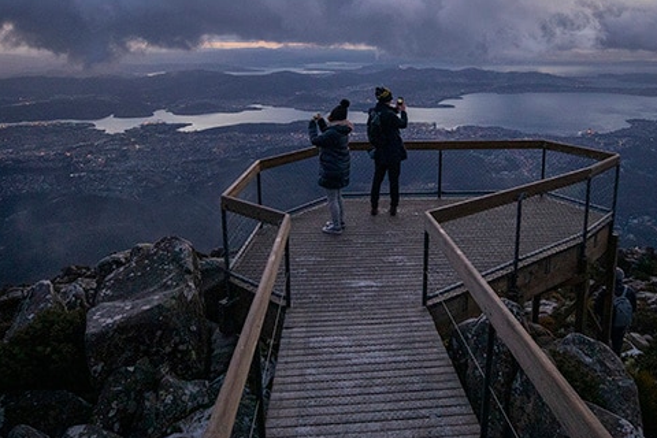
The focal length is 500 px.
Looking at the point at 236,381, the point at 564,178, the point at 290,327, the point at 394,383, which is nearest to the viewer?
the point at 236,381

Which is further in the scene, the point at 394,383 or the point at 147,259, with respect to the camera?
the point at 147,259

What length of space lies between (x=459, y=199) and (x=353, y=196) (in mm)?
2582

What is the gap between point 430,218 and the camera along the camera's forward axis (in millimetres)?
6121

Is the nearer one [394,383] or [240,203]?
[394,383]

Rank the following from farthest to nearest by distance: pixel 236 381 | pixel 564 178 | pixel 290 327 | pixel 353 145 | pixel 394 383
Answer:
1. pixel 353 145
2. pixel 564 178
3. pixel 290 327
4. pixel 394 383
5. pixel 236 381

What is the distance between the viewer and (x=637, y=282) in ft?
70.5

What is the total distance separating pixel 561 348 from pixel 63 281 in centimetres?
1353

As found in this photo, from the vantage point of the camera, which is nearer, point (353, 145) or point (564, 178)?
point (564, 178)

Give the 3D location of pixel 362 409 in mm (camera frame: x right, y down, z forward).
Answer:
(355, 1785, 4983)

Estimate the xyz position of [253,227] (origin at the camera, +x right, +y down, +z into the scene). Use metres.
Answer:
(-1.39, 0.13, 9.99)

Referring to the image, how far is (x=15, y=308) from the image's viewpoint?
12634mm

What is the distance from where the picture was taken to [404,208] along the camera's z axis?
11005 mm

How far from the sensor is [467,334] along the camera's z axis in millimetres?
5758

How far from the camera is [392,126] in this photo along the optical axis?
8.57m

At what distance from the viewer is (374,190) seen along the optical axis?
998cm

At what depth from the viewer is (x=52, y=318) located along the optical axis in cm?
735

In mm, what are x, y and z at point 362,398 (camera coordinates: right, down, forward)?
(366, 1737, 5134)

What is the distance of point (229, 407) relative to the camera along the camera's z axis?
10.0 ft

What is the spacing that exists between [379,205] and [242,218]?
415 cm

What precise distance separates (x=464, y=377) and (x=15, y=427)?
16.1ft

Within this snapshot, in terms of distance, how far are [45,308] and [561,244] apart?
8343mm

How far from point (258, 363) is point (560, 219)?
28.1ft
